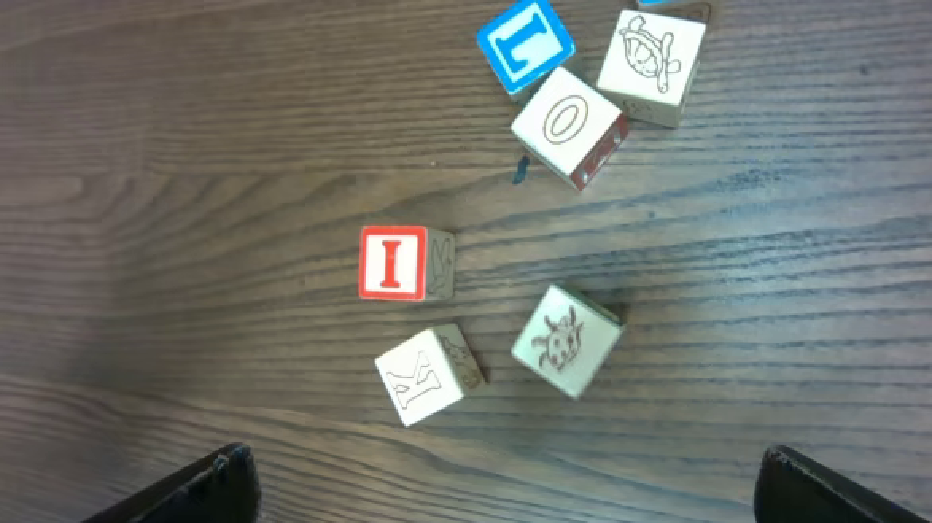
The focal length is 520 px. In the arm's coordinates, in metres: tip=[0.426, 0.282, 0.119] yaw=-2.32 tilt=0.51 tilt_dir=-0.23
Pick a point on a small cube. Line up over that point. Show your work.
Small cube: at (570, 334)
Going straight down, the gripper lands at: (575, 385)
Offset right in the picture ≈ -0.002 m
Offset up in the picture ≈ 0.018 m
Picture right, in the arm's axes = (cos(yaw), sin(yaw)) = (cos(-2.32), sin(-2.32)) = (-0.681, -0.732)
Picture up, in the arm's axes = (-sin(yaw), cos(yaw)) = (0.732, -0.681)
Move = offset right × picture right + offset up × picture up = -0.002 × (-0.681, -0.732) + 0.018 × (0.732, -0.681) = (0.015, -0.011) m
Target = tip + move = (0.426, 0.282) + (0.015, -0.011) = (0.441, 0.271) m
Length of the move = √(0.015² + (-0.011)²) = 0.019 m
Lined up to begin with (within 0.02 m)? 0.019 < 0.02, so yes
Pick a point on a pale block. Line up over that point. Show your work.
Pale block: at (570, 127)
Going straight down, the gripper lands at: (575, 385)
Offset right in the picture ≈ -0.002 m
Offset up in the picture ≈ 0.093 m
Picture right, in the arm's axes = (cos(yaw), sin(yaw)) = (cos(-2.32), sin(-2.32)) = (-0.681, -0.732)
Picture up, in the arm's axes = (-sin(yaw), cos(yaw)) = (0.732, -0.681)
Move = offset right × picture right + offset up × picture up = -0.002 × (-0.681, -0.732) + 0.093 × (0.732, -0.681) = (0.069, -0.062) m
Target = tip + move = (0.426, 0.282) + (0.069, -0.062) = (0.495, 0.220) m
Length of the move = √(0.069² + (-0.062)²) = 0.093 m
Lined up to begin with (within 0.02 m)? 0.093 ≥ 0.02, so no
